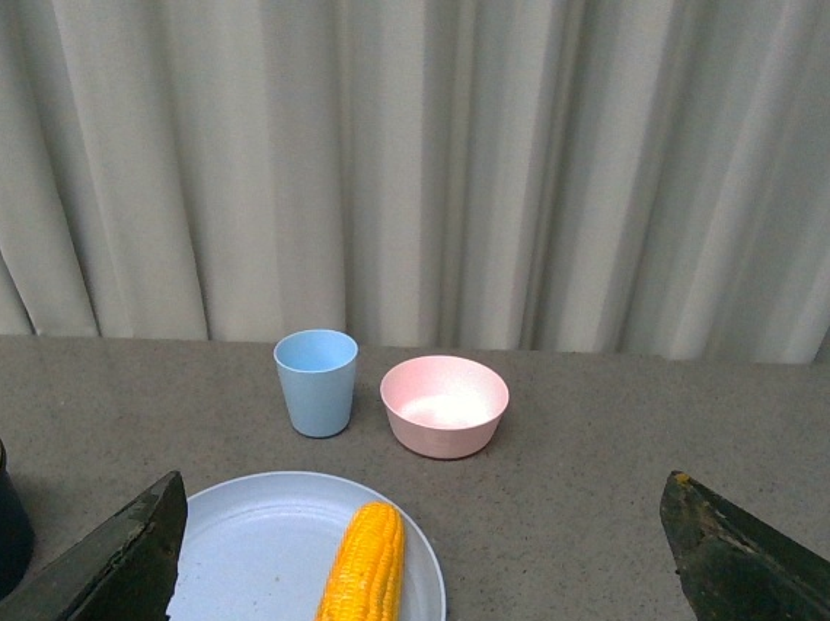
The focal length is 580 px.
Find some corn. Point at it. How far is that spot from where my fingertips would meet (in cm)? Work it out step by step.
Where the fingertips would meet: pixel (410, 486), depth ≈ 10.0 cm
Corn: pixel (357, 599), depth ≈ 34.2 cm
Ahead = object depth - fingertip depth = 34.2 - 10.0 = 24.2 cm
Right of the fingertips ≈ -1.2 cm
Down from the fingertips ≈ 12.2 cm
Total distance = √(ahead² + right² + down²) = √(24.2² + (-1.2)² + 12.2²) = 27.1 cm
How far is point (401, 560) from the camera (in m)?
0.383
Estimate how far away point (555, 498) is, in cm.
48.3
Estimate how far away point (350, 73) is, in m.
0.585
